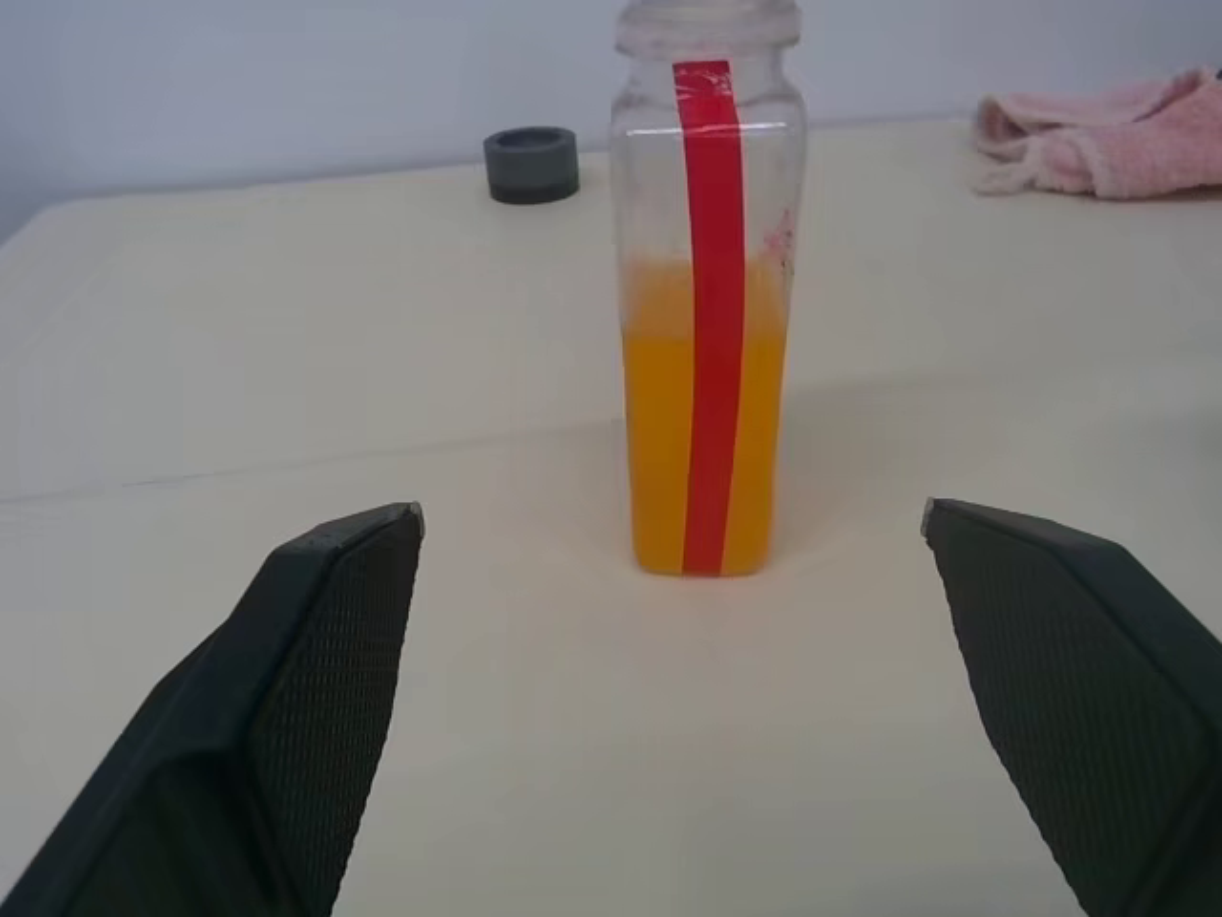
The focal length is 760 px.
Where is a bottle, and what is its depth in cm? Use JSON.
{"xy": [711, 115], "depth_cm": 15.4}
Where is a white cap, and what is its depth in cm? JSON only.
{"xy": [659, 29], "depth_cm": 15.6}
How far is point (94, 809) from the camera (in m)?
0.055
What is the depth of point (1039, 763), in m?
0.077
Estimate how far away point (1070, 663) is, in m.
0.072
